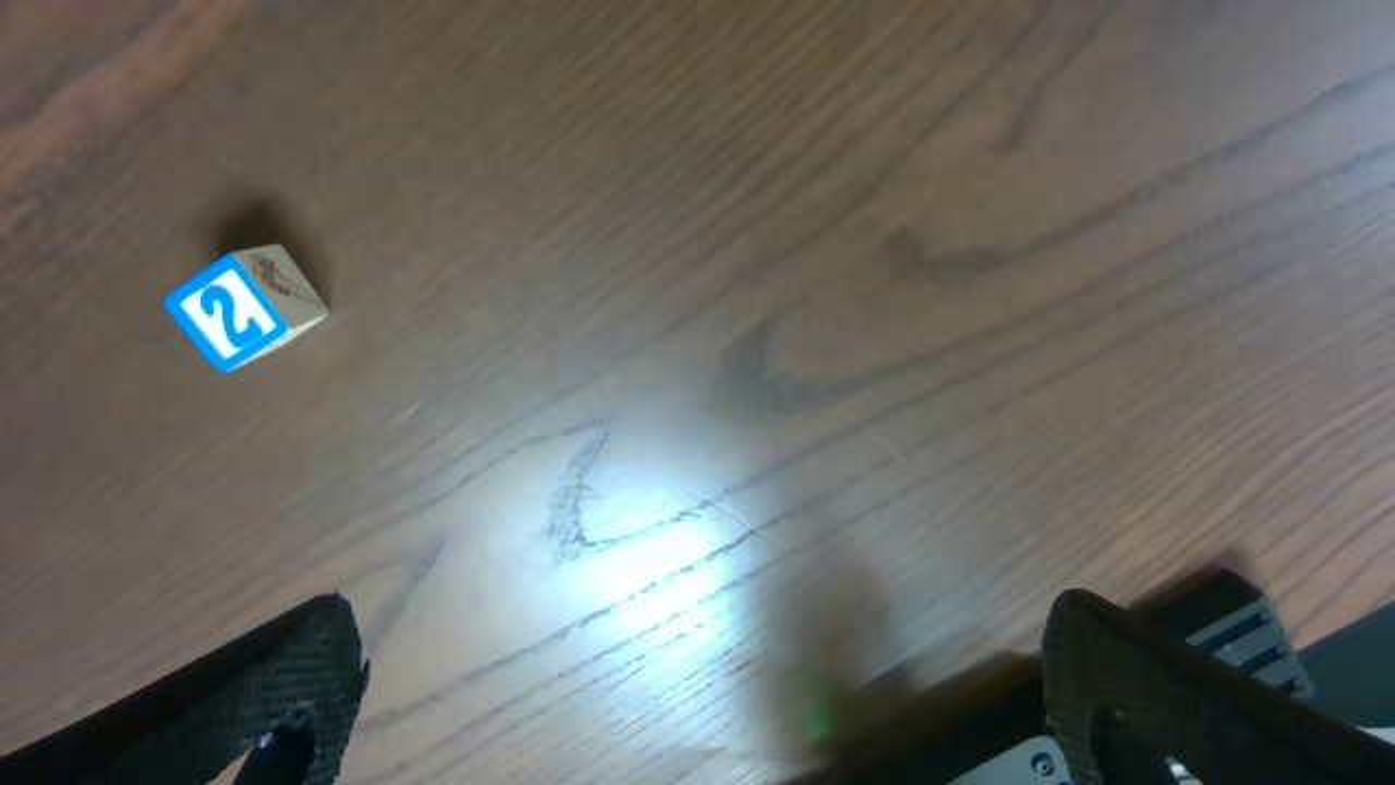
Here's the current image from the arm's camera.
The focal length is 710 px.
1. Estimate the block's real width, not how big it looks in the image. (Unit: cm) Format: JSON
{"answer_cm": 4.0}
